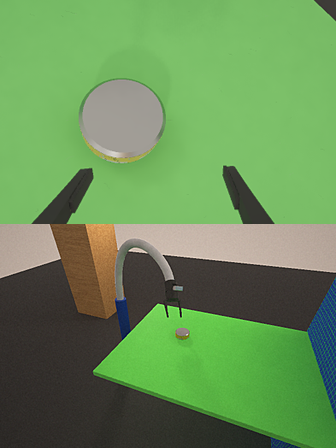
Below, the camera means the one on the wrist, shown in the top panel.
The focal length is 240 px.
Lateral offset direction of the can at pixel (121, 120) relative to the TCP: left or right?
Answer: left
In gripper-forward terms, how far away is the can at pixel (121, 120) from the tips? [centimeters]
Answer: about 8.2 centimeters
